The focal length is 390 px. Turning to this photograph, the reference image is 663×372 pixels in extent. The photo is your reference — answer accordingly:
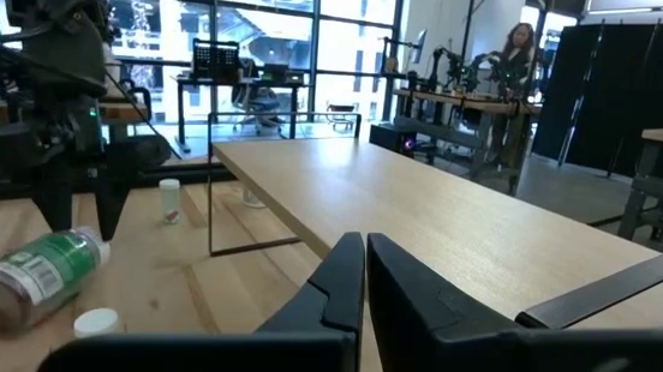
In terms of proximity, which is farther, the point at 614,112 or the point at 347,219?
the point at 614,112

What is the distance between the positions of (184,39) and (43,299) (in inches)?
156.86

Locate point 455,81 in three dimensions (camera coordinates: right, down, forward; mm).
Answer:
(1165, -985, 3646)

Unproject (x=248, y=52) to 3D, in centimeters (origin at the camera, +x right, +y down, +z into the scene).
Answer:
(-87.4, -140.2, 409.7)

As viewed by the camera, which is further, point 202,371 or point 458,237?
point 458,237

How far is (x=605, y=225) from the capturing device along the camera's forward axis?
9.593 feet

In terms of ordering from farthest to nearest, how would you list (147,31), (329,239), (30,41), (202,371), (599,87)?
(599,87)
(147,31)
(30,41)
(329,239)
(202,371)

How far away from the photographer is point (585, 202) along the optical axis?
336.2 centimetres

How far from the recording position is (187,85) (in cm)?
389.4

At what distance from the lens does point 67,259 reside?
0.367 m

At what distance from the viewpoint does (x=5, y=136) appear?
343 mm

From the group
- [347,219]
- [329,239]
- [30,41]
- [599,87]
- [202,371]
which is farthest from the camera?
[599,87]

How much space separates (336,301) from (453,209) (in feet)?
0.791

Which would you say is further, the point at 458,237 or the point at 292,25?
the point at 292,25

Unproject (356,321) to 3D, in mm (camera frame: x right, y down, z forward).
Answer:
(4, 21, 61)

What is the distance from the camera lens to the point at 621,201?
11.395ft

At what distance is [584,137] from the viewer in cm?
416.6

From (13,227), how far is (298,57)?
4102 millimetres

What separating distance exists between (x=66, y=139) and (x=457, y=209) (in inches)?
14.21

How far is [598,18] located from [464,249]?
195.03 inches

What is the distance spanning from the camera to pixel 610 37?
12.850ft

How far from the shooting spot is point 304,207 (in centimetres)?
27.4

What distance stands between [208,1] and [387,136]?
219.6cm
